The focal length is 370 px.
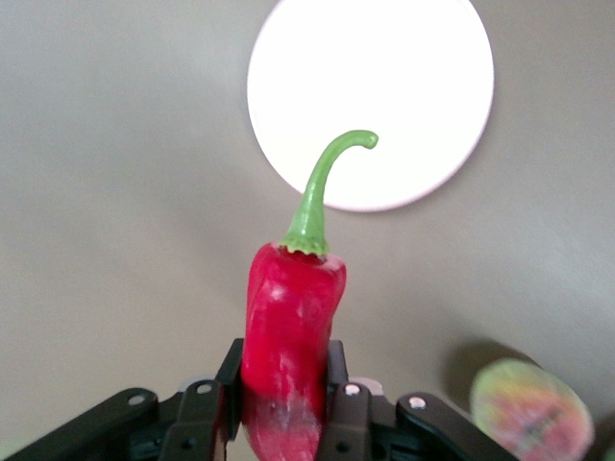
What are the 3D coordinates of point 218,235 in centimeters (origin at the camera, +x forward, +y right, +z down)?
(36.9, -9.1, 0.1)

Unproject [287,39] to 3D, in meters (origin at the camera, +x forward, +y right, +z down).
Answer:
(0.318, -0.020, -0.168)

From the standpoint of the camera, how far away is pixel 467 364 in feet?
1.09

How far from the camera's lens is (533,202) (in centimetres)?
30.7

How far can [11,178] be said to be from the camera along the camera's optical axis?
0.41 metres

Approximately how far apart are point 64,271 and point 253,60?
311mm

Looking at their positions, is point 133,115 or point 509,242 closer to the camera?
point 509,242

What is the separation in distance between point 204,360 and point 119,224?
0.17m

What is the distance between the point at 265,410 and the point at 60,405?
45.0 cm

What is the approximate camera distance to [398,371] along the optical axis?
1.135ft

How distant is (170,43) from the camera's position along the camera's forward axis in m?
0.36

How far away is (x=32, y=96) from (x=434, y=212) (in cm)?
43.3

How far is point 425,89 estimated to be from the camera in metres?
0.31

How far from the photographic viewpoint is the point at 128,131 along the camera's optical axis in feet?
1.24

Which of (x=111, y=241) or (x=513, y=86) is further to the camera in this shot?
(x=111, y=241)

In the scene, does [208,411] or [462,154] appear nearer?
[208,411]

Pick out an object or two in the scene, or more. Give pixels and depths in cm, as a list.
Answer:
- red chili pepper (287, 336): 11.6 cm

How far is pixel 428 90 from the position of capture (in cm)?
30.7
